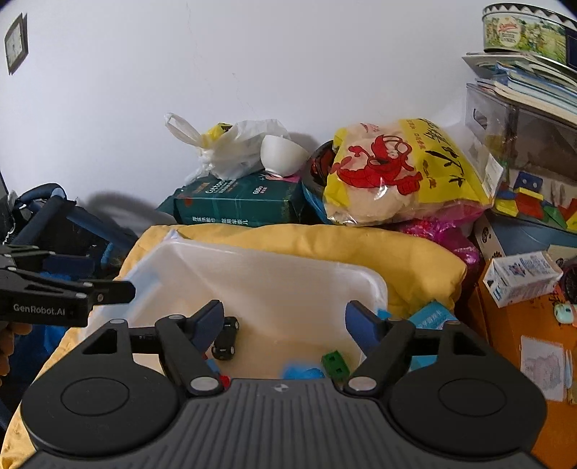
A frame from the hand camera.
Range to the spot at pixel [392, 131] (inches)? ~15.0 inches.
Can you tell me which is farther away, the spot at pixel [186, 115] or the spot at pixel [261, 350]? The spot at pixel [186, 115].
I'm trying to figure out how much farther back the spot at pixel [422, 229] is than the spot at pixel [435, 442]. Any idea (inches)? ~13.8 inches.
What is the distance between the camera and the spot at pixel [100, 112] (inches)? ~26.3 inches.
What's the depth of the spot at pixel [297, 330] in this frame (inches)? ~13.0 inches.
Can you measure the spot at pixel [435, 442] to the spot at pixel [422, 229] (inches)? ~15.8 inches.
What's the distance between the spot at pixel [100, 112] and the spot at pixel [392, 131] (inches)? ~34.7 inches.
